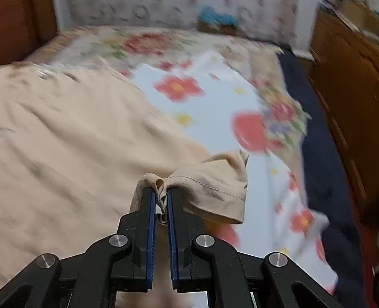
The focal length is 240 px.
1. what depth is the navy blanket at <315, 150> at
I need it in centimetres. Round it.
60
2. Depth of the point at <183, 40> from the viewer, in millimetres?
1161
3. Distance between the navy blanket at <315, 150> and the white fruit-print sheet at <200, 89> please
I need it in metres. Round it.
0.44
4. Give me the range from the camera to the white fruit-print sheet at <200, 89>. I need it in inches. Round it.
13
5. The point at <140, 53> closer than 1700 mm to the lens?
yes
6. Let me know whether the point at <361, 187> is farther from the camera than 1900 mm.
no
